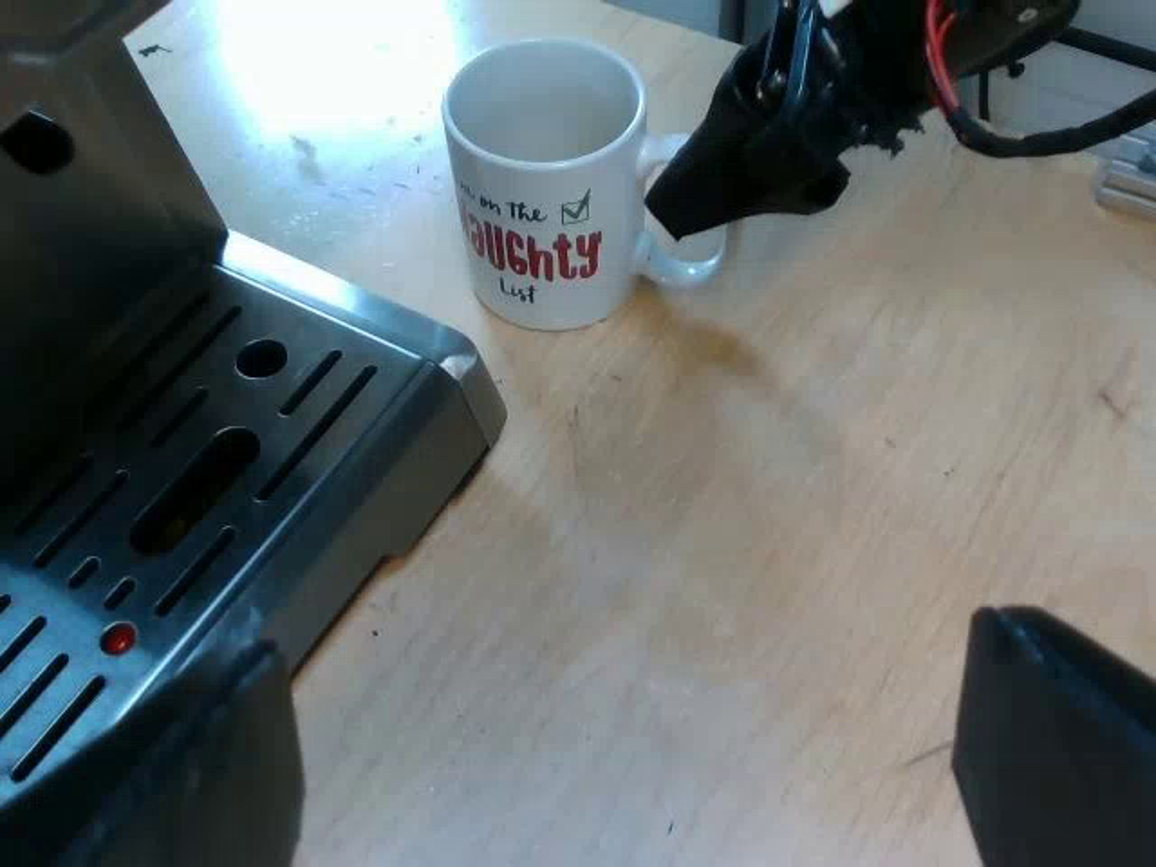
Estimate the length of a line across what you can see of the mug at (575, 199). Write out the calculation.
Physical size ≈ 11.7 cm
Opposite edges: (523, 42), (613, 311)
Apparent size = √((613 − 523)² + (311 − 42)²) = 284 px
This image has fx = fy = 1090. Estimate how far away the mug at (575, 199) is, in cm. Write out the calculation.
Distance from the camera = focal length × physical size / apparent size = 1090 × 11.7 / 284 = 44.9 cm
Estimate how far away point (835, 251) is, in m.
0.51
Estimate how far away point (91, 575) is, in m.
0.36
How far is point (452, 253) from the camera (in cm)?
51.8
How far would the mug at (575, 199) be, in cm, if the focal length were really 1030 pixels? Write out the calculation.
Distance from the camera = focal length × physical size / apparent size = 1030 × 11.7 / 284 = 42.4 cm
